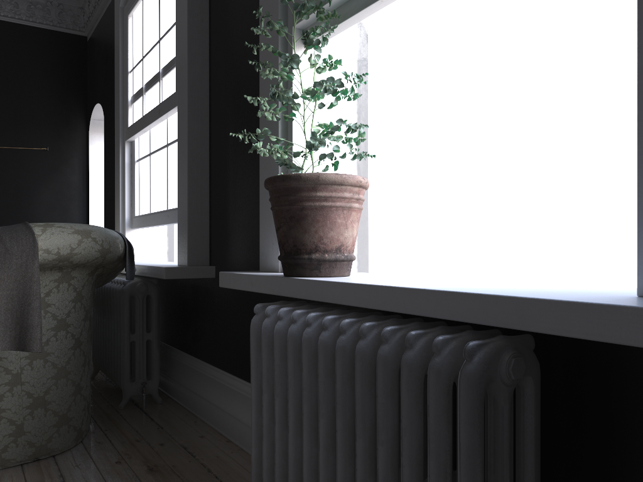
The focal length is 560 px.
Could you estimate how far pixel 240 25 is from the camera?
115 inches

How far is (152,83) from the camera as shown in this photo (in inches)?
157

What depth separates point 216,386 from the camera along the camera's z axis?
315 centimetres

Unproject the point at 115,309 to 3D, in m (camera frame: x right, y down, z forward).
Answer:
(-1.35, 0.37, 3.66)

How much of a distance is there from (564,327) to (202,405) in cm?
265

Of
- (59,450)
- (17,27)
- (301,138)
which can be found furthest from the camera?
(17,27)

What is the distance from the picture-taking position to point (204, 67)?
3.26 metres

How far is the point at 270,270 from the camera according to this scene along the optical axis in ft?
7.67

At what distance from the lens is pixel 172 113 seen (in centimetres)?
365

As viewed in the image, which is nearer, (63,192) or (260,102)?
(260,102)

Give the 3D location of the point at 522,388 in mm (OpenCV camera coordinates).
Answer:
(434, 296, 1205)

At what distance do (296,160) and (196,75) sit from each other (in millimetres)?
1343

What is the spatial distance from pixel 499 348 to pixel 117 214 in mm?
4128

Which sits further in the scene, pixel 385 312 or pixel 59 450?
pixel 59 450

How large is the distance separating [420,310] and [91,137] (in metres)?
6.11

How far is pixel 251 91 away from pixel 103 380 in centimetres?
270

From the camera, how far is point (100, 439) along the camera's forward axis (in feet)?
9.69

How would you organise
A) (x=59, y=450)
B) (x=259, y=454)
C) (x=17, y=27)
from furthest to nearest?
1. (x=17, y=27)
2. (x=59, y=450)
3. (x=259, y=454)

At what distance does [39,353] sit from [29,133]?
4.47 m

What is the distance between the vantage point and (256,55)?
2.76 meters

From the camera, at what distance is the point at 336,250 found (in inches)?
73.5

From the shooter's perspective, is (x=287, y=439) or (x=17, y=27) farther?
(x=17, y=27)

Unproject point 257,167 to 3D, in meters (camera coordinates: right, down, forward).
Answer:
(-0.32, -0.42, 2.76)
